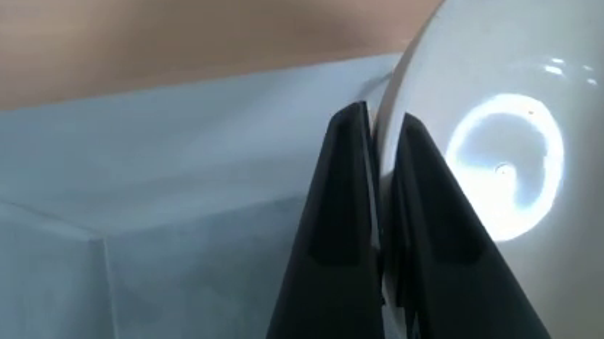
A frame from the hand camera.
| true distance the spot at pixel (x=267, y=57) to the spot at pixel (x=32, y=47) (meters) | 0.114 |
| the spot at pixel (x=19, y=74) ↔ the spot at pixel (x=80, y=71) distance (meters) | 0.027 |
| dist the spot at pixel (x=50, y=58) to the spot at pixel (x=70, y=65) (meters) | 0.010 |
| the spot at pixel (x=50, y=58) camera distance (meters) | 0.239 |
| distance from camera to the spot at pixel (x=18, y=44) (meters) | 0.239 |
